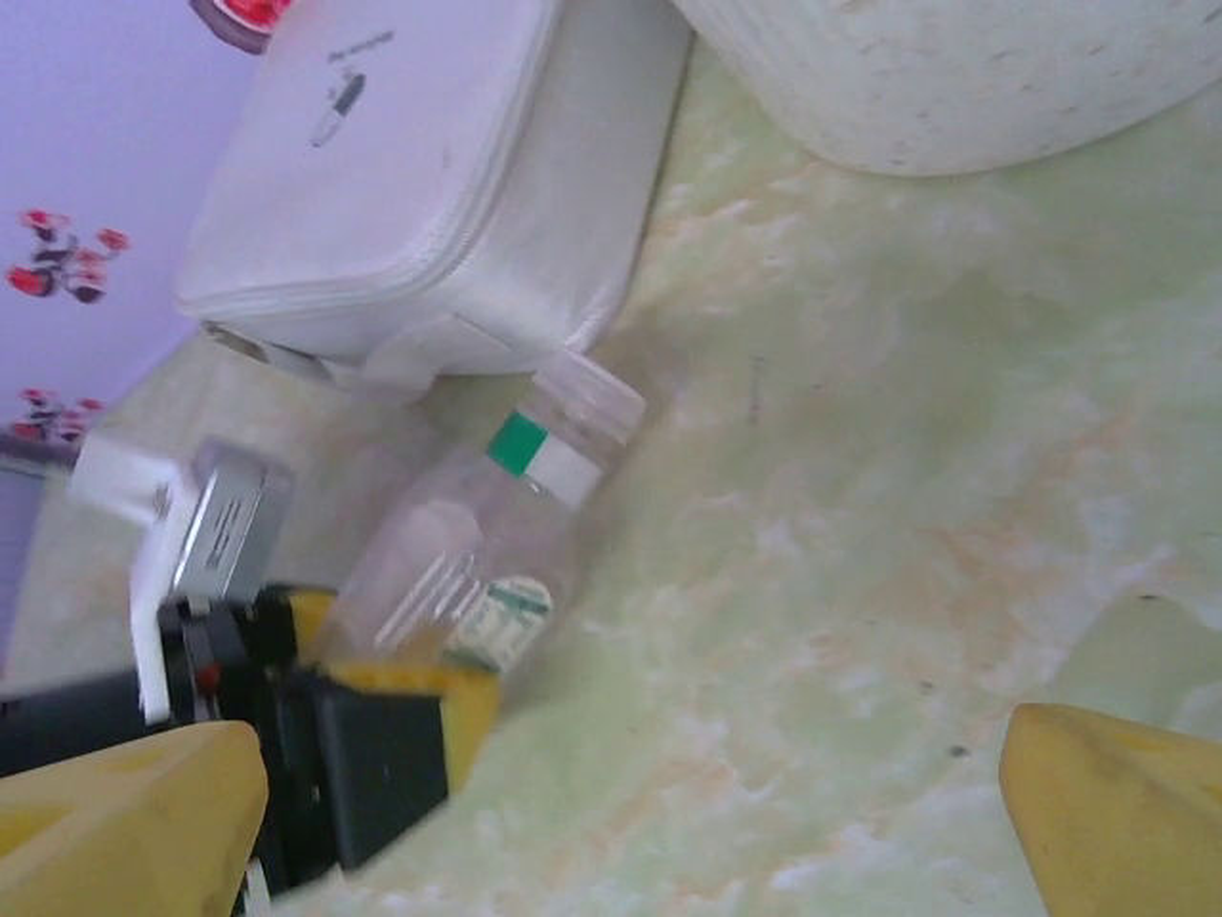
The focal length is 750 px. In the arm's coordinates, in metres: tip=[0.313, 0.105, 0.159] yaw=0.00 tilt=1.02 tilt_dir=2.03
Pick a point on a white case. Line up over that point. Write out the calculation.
White case: at (426, 209)
Going straight down, the gripper lands at: (951, 773)
Offset right in the image ≈ -0.116 m
Offset up in the image ≈ 0.190 m
Image right, in the arm's axes = (cos(yaw), sin(yaw)) = (cos(0.00), sin(0.00)) = (1.000, 0.000)
Image up, in the arm's axes = (-sin(yaw), cos(yaw)) = (0.000, 1.000)
Move = offset right * image right + offset up * image up = -0.116 * (1.000, 0.000) + 0.190 * (0.000, 1.000) = (-0.116, 0.190) m
New position = tip + move = (0.313, 0.105) + (-0.116, 0.190) = (0.197, 0.295) m
Length of the move = sqrt((-0.116)^2 + 0.190^2) = 0.223 m
Lined up to begin with (within 0.02 m)? 0.223 >= 0.02, so no
